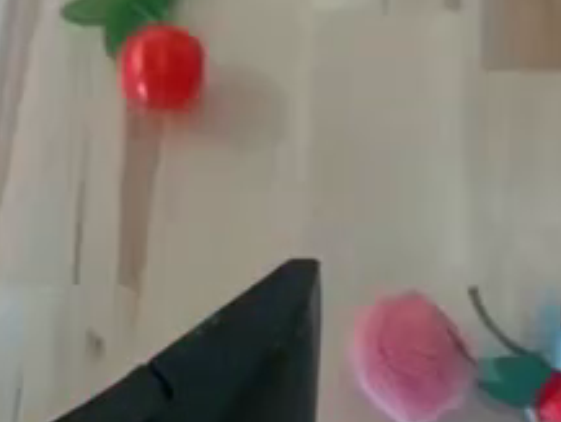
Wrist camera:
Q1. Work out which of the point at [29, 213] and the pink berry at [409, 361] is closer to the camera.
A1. the pink berry at [409, 361]

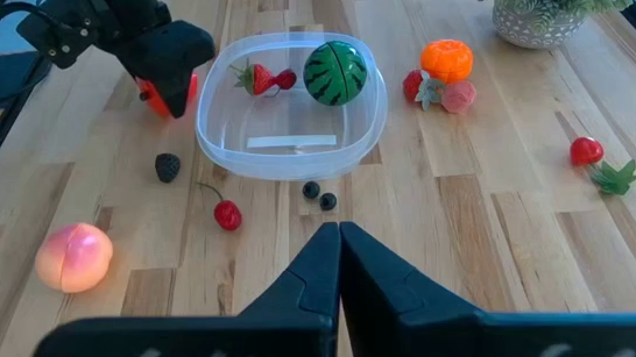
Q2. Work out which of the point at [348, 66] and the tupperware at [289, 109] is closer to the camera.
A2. the point at [348, 66]

